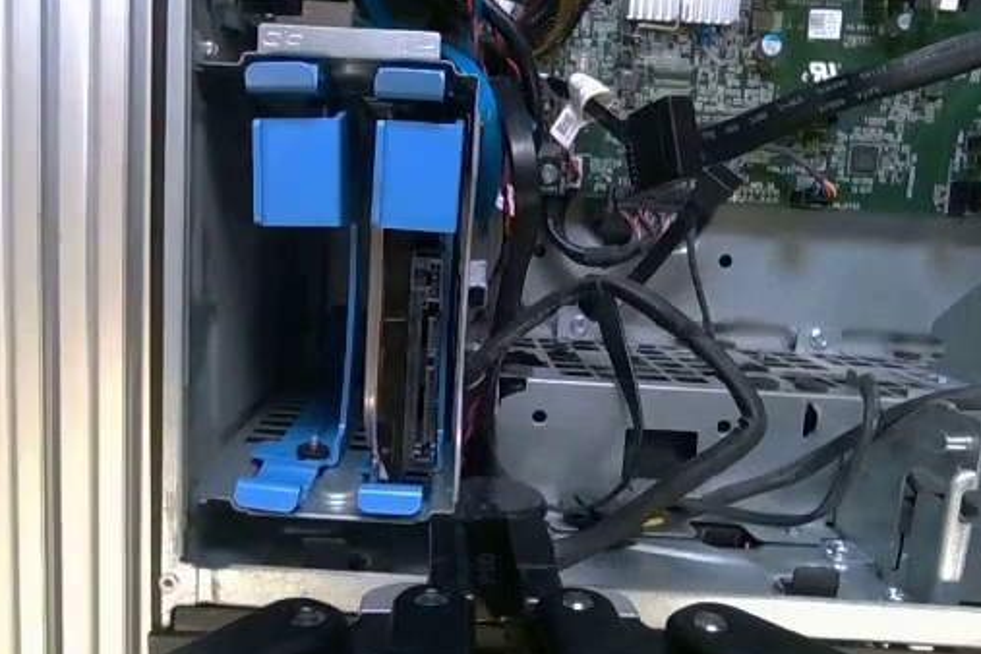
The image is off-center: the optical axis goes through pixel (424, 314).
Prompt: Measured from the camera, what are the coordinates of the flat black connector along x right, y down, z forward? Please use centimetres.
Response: [4.0, -2.9, 12.6]

